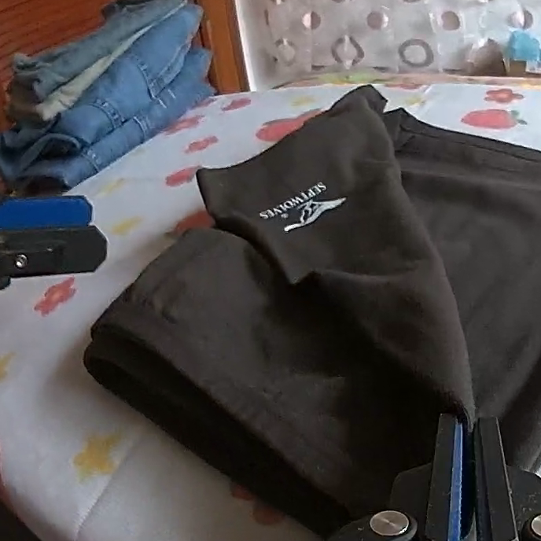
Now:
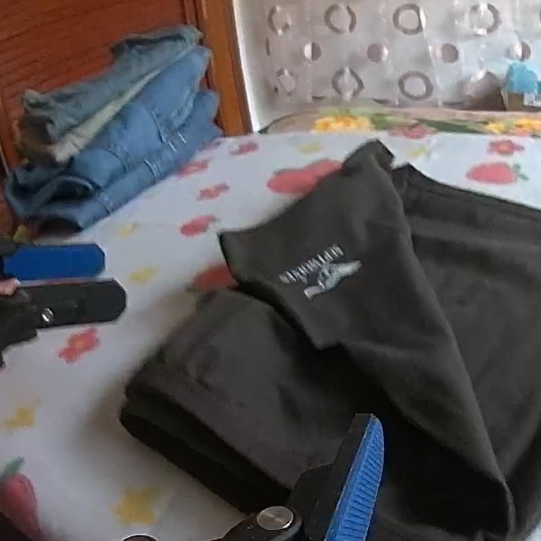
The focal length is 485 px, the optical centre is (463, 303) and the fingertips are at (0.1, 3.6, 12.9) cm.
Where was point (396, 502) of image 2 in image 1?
[370, 449]
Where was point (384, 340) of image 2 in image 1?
[362, 270]
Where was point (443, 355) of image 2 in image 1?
[428, 285]
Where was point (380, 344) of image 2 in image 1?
[358, 273]
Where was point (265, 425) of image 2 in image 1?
[231, 360]
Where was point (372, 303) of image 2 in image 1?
[353, 234]
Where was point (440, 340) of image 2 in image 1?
[424, 266]
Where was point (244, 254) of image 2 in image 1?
[221, 190]
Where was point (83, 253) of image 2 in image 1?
[67, 204]
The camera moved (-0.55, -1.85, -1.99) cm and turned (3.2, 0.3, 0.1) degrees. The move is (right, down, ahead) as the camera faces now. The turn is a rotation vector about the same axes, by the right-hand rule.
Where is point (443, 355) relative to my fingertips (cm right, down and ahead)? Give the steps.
In image 1: (428, 285)
Lens distortion: small
With the camera's turn undone = (428, 285) rotated by (-3.2, -0.3, -0.1) degrees = (425, 312)
Disparity in y = 312 − 355 = -43 px
Pixels from centre = 312 − 303 = 9 px
Depth = (focal length × move down − pixels from centre × move ahead) ÷ disparity = (485 × (-1.85) − 9 × (-1.99)) ÷ (-43) = (-897.25 − (-17.91)) ÷ (-43) = -879.34 ÷ (-43) = 20.4 cm
Right of the camera = (x − centre x) × depth ÷ focal length = (443 − 463) × 20.4 ÷ 485 = -0.8 cm
Down from the camera = (y − centre y) × depth ÷ focal length = (355 − 303) × 20.4 ÷ 485 = 2.2 cm
From the fingertips = (right, down, depth) − fingertips = (-0.8, 2.2, 20.4) − (0.1, 3.6, 12.9) = (-0.9, -1.4, 7.5) cm
Between the fingers? no
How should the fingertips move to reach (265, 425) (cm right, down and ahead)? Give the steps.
In image 1: (231, 360)
Lens distortion: noticeable, but triangulation still works here
With the camera's turn undone = (231, 360) rotated by (-3.2, -0.3, -0.1) degrees = (226, 388)
Disparity in x = 226 − 265 = -39 px
Pixels from centre = 226 − 463 = -237 px
Depth = (focal length × move right − pixels from centre × move ahead) ÷ disparity = (485 × (-0.55) − (-237) × (-1.99)) ÷ (-39) = (-266.75 − 471.63) ÷ (-39) = -738.38 ÷ (-39) = 18.9 cm
Right of the camera ≈ -8.4 cm
Down from the camera ≈ 5.2 cm
From the fingertips = (right, down, depth) − fingertips = (-8.4, 5.2, 18.9) − (0.1, 3.6, 12.9) = (-8.5, 1.6, 6.0) cm
Between the fingers? no
